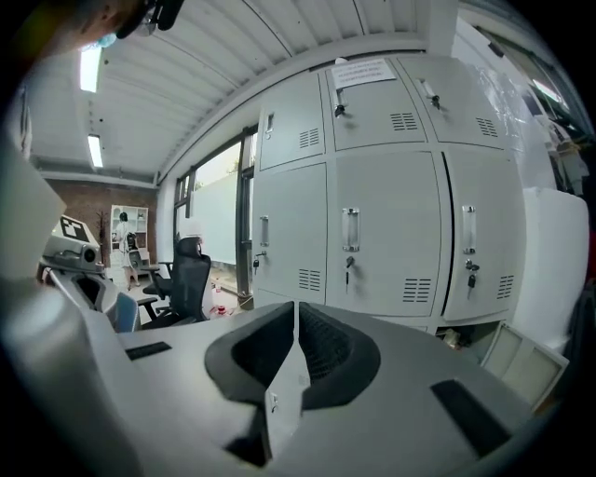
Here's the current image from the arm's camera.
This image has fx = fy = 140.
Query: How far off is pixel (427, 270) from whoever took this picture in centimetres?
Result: approximately 26.5cm
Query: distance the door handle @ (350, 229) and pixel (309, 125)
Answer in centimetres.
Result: approximately 37.9cm
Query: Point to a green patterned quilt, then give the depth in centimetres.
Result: no green patterned quilt in view
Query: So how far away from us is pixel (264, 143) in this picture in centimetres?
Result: approximately 50.0cm
